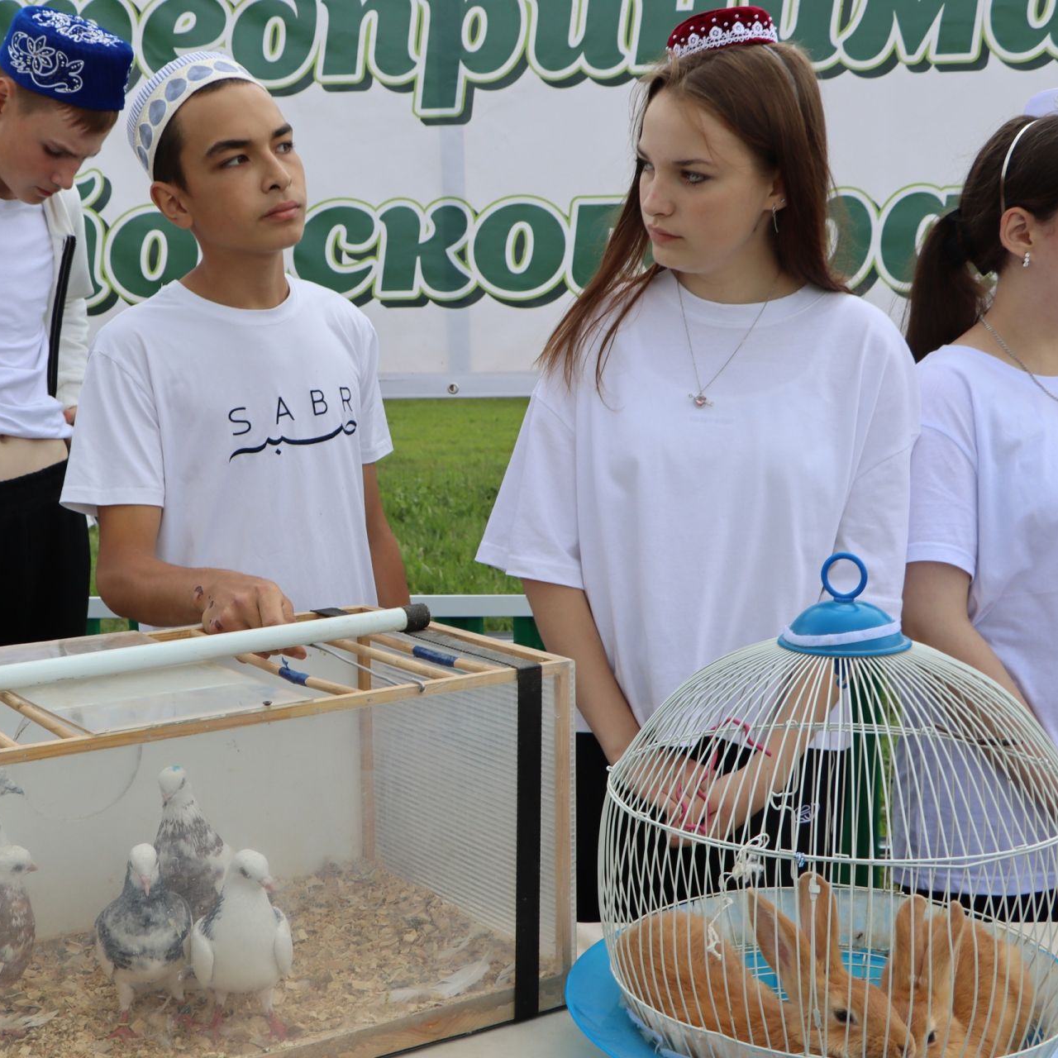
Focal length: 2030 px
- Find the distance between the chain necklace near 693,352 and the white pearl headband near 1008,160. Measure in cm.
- It comes to 49.5 cm.
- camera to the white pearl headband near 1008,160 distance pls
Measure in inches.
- That's 95.5 in.
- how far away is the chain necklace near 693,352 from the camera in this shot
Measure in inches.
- Looks like 89.6 in.
